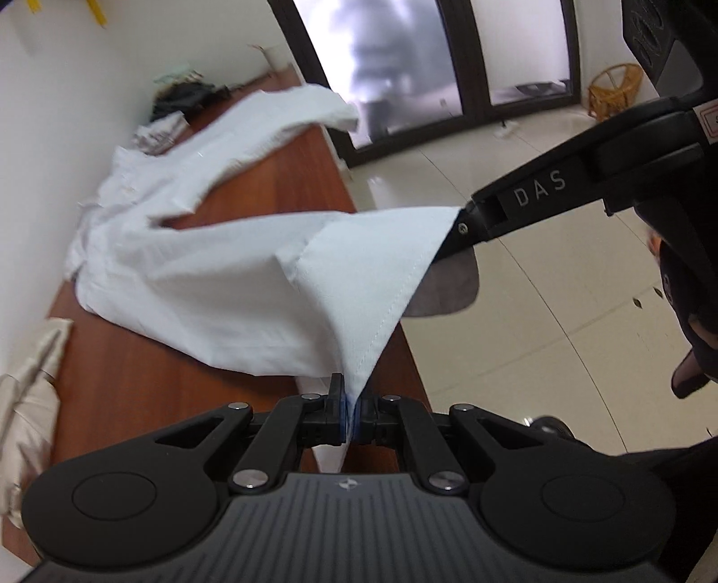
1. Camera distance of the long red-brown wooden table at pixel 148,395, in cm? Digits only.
28.4
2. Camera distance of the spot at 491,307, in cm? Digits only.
114.3
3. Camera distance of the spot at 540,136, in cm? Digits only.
163.1
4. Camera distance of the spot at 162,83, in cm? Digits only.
108.2
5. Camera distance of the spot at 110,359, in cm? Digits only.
34.5
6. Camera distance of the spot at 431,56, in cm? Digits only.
153.4
